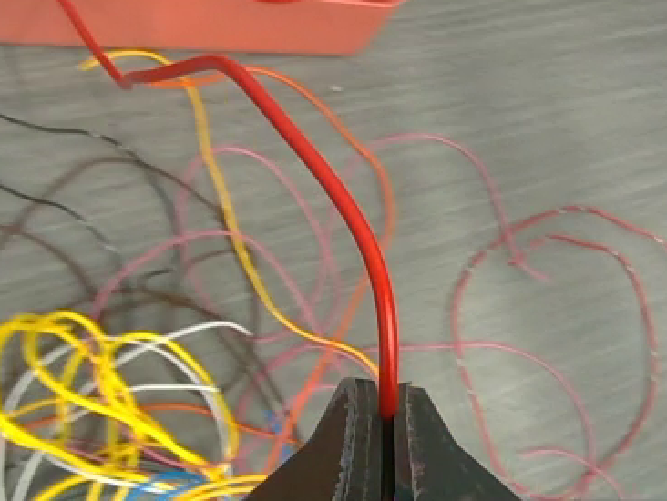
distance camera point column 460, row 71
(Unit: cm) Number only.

38.6

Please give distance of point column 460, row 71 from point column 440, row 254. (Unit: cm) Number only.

10.0

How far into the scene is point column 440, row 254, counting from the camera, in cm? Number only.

36.7

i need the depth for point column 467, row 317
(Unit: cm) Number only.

36.6

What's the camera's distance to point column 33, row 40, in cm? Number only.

32.3

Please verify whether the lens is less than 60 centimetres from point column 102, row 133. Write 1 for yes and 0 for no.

1

